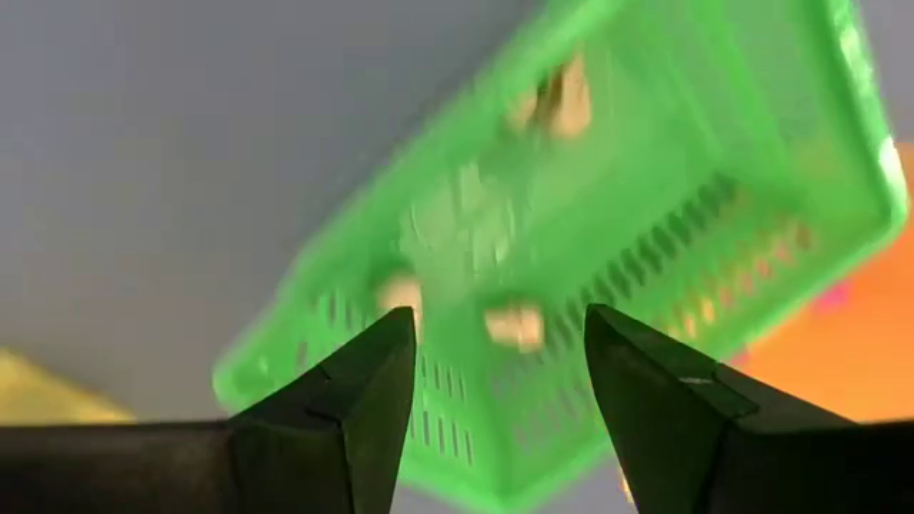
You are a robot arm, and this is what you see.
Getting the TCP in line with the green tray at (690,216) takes 73 millimeters to the right and 11 millimeters up.
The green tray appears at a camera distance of 166 millimeters.
